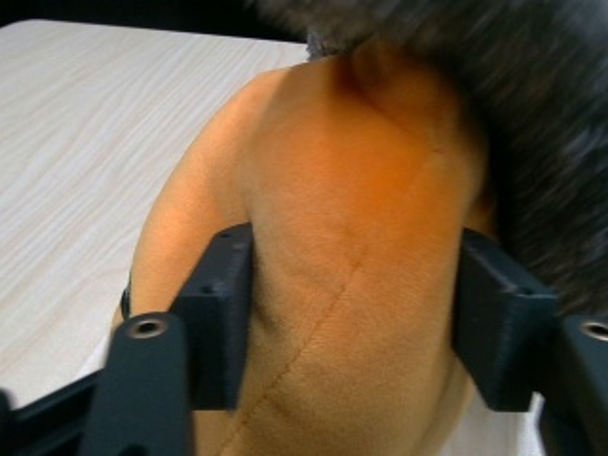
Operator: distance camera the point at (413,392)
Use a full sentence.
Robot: From the lens, the point at (413,392) is about 7.9 cm away.
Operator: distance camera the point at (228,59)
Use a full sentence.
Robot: From the lens, the point at (228,59) is about 40.8 cm away.
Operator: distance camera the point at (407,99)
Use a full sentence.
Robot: From the lens, the point at (407,99) is about 9.1 cm away.
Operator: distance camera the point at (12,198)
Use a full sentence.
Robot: From the lens, the point at (12,198) is about 25.8 cm away.
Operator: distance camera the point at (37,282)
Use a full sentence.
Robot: From the lens, the point at (37,282) is about 21.0 cm away.
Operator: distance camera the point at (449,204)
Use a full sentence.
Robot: From the lens, the point at (449,204) is about 8.6 cm away.
